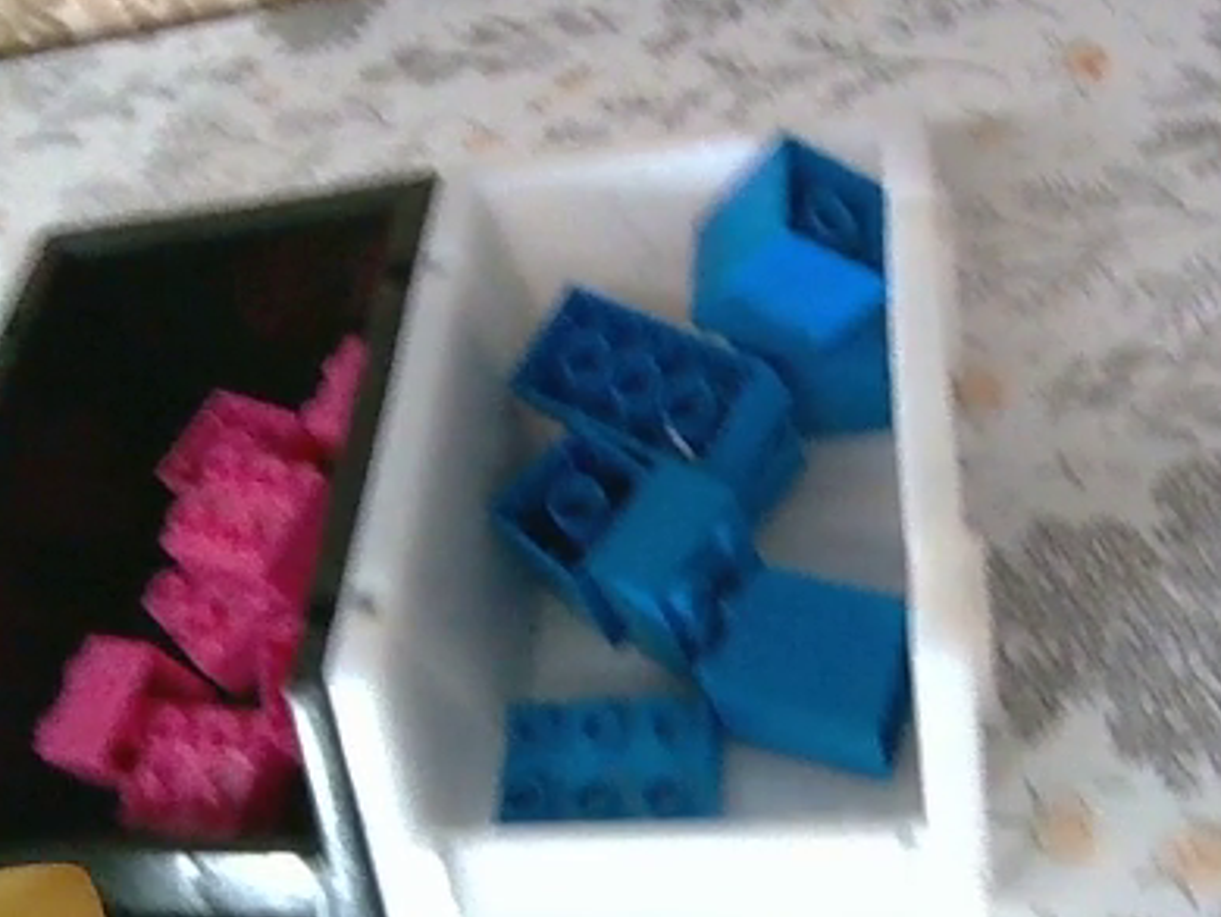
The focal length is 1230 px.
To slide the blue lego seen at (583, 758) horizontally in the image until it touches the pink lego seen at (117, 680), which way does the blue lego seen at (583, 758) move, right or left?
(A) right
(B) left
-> B
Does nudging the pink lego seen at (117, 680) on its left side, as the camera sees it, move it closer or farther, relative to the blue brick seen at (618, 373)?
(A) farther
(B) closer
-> B
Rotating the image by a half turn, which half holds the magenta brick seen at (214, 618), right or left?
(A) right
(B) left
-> A
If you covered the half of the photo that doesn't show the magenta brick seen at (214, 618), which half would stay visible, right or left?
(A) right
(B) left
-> B
